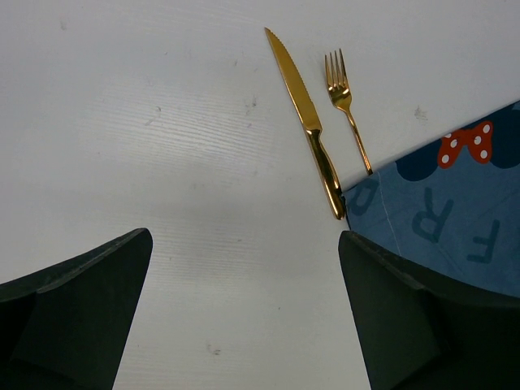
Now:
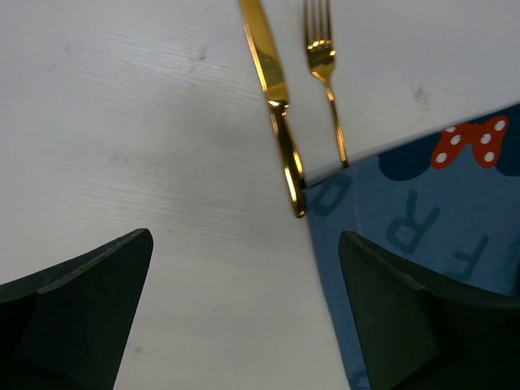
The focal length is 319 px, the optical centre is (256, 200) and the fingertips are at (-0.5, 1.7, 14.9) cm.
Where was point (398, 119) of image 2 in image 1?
[405, 132]
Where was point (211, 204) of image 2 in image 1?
[269, 215]
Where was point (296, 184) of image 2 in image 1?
[333, 193]
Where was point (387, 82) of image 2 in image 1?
[392, 106]
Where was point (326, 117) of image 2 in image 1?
[350, 138]
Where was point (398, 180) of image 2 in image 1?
[414, 180]
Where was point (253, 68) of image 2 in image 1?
[293, 107]
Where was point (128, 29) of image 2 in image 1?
[201, 90]
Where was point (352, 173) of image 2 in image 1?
[377, 177]
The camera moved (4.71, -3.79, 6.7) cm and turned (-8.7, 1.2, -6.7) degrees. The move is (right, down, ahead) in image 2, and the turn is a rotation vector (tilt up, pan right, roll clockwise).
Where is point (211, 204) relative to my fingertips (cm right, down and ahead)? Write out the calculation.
Same point in image 1: (269, 215)
Lens distortion: small
Corrected for the turn = (269, 215) rotated by (8.7, -1.2, 6.7) degrees = (263, 168)
Shift in x = 263 - 211 = 52 px
Pixels from centre = 263 - 256 = 7 px
Depth = (focal length * move right - pixels from centre * move ahead) / shift = (319 * 4.71 - 7 * 6.7) / 52 = (1502.49 - 46.9) / 52 = 1455.59 / 52 = 28.0 cm
Right of the camera = (x - centre x) * depth / focal length = (211 - 256) * 28.0 / 319 = -3.9 cm
Down from the camera = (y - centre y) * depth / focal length = (204 - 200) * 28.0 / 319 = 0.4 cm
Offset = (right, down, depth) - fingertips = (-3.9, 0.4, 28.0) - (-0.5, 1.7, 14.9) = (-3.4, -1.3, 13.1) cm
Between the fingers? no
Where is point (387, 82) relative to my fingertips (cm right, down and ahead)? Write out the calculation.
Same point in image 1: (392, 106)
Lens distortion: small
Corrected for the turn = (392, 106) rotated by (8.7, -1.2, 6.7) degrees = (405, 69)
Shift in x = 405 - 387 = 18 px
Pixels from centre = 405 - 256 = 149 px
Depth = (focal length * move right - pixels from centre * move ahead) / shift = (319 * 4.71 - 149 * 6.7) / 18 = (1502.49 - 998.3) / 18 = 504.19 / 18 = 28.0 cm
Right of the camera ≈ 11.6 cm
Down from the camera ≈ -10.4 cm
Offset = (right, down, depth) - fingertips = (11.6, -10.4, 28.0) - (-0.5, 1.7, 14.9) = (12.1, -12.1, 13.1) cm
Between the fingers? no
